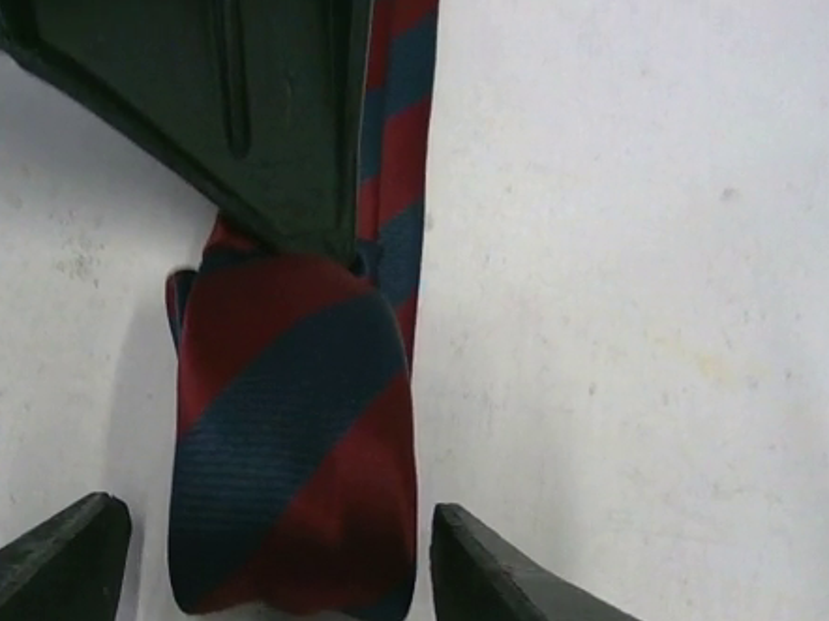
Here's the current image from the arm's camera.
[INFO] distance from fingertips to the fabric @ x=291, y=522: 1 in
